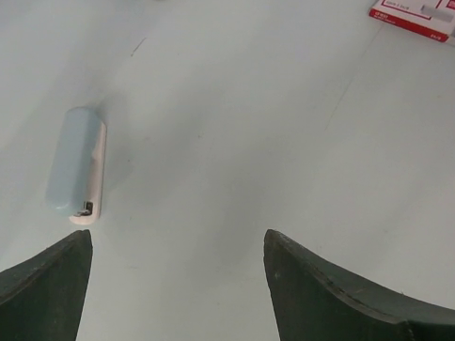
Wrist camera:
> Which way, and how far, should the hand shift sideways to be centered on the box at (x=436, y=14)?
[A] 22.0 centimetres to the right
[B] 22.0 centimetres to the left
A
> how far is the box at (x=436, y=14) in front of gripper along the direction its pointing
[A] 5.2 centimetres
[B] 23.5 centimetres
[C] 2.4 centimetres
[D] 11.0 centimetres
B
